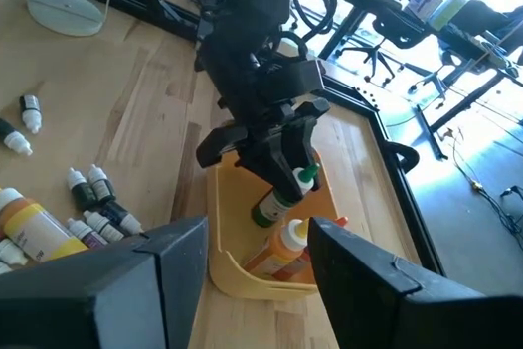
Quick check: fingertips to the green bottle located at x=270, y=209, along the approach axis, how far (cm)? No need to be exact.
25 cm.

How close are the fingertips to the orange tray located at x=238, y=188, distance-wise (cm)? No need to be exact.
33 cm.

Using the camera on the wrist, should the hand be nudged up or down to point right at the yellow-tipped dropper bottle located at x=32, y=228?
Down.

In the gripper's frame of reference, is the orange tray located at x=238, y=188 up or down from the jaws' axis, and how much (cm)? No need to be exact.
Down: 12 cm.

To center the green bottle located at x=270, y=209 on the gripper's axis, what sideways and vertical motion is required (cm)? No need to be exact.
Right: 3 cm, then down: 12 cm.

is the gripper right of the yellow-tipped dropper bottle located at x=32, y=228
Yep.

